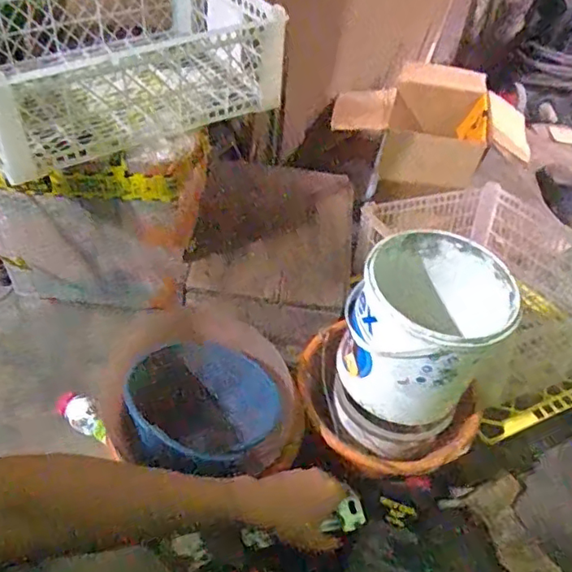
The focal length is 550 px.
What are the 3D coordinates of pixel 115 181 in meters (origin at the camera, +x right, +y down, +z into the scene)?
(-0.241, -0.148, 0.760)

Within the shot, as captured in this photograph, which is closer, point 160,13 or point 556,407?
point 556,407

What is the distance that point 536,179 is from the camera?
59.30 inches

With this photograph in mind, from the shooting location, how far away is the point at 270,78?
842 millimetres

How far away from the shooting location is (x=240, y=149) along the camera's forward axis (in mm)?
896

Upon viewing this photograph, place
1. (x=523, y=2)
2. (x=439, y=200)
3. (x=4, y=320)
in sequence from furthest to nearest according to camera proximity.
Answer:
(x=523, y=2), (x=439, y=200), (x=4, y=320)

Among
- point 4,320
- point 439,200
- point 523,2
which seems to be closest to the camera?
point 4,320

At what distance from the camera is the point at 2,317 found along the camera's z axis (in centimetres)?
93.3

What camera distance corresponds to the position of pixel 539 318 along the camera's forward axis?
40.98 inches

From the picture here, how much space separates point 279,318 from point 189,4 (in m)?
0.566

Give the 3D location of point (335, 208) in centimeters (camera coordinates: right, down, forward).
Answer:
(9.5, -15.1, 108.4)

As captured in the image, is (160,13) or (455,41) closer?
(160,13)

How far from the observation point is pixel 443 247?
73.8cm

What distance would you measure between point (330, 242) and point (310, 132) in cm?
23.4

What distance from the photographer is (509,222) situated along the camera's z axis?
3.795ft

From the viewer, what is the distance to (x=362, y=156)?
3.797ft

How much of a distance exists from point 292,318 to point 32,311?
0.468 metres

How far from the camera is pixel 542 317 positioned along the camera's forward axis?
1040mm

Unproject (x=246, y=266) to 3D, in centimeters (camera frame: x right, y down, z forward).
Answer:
(-7.1, -3.4, 97.2)

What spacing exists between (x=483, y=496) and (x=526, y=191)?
0.934 metres

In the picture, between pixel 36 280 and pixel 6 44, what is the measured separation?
0.384 metres

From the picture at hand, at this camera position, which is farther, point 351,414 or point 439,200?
point 439,200

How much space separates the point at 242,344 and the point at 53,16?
0.606m
